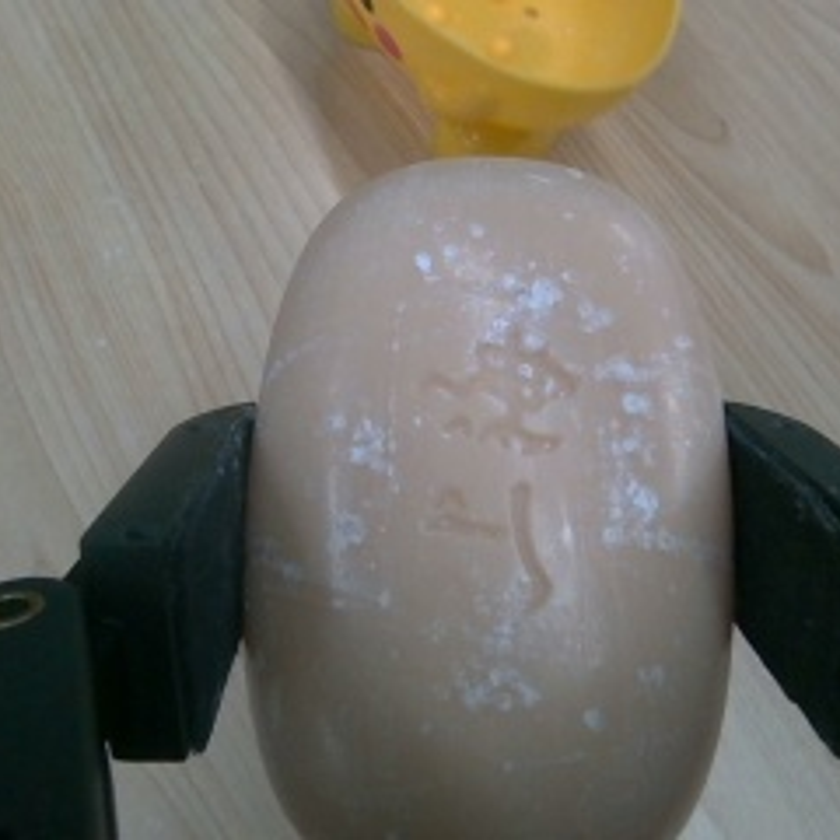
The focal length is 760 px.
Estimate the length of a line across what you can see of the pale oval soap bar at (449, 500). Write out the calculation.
Physical size ≈ 4.9 cm
Endpoints: (250, 500), (726, 500)
Apparent size = 726 - 250 = 476 px
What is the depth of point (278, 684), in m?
0.08
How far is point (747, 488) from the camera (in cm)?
8.3
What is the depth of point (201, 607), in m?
0.07
